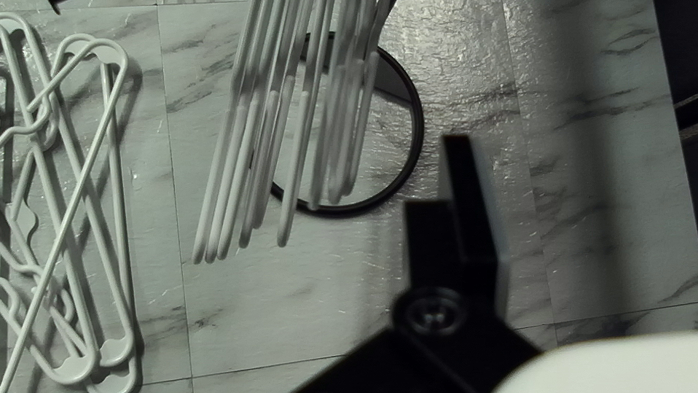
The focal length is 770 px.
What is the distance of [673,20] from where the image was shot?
0.888 metres

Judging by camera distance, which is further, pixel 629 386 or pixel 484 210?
pixel 484 210

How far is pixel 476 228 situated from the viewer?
4.49 inches

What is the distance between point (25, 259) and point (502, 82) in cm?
42.6

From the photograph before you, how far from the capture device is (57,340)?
594mm

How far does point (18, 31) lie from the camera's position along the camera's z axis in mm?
617

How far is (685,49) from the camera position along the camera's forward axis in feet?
2.873

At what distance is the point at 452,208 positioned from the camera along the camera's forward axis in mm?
120

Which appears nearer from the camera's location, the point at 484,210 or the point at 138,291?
the point at 484,210

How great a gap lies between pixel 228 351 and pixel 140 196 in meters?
0.141

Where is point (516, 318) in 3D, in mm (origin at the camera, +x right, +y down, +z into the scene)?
(145, 105, 665)

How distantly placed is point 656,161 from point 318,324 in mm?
348

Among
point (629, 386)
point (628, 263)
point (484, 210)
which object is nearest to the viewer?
point (629, 386)

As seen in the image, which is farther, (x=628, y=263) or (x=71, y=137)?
(x=628, y=263)

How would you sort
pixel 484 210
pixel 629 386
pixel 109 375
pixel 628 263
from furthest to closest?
1. pixel 628 263
2. pixel 109 375
3. pixel 484 210
4. pixel 629 386

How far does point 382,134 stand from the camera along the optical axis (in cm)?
66.8

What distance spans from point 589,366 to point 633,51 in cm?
71.5

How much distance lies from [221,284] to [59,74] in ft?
0.674

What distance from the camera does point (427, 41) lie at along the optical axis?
69.1 cm

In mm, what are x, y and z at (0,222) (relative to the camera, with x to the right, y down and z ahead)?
(-265, 20, 597)

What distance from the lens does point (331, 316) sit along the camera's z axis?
636 millimetres

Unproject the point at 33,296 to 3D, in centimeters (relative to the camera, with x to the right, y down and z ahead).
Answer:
(-23.4, 7.4, 58.6)

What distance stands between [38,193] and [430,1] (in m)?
0.372
